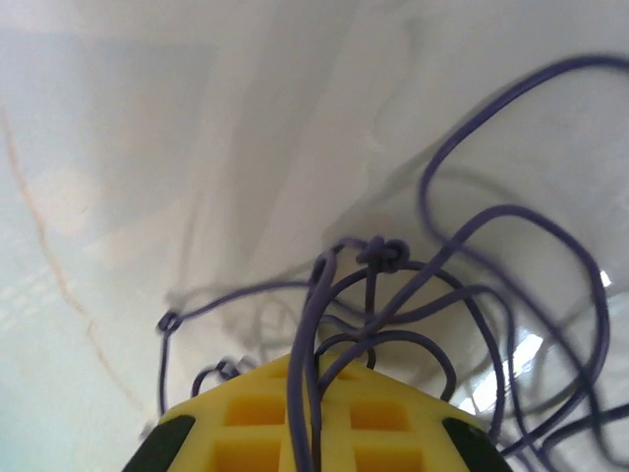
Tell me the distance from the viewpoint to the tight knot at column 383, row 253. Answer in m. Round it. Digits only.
0.08

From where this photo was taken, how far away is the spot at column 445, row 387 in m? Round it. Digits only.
0.09

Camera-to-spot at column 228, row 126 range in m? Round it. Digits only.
0.08

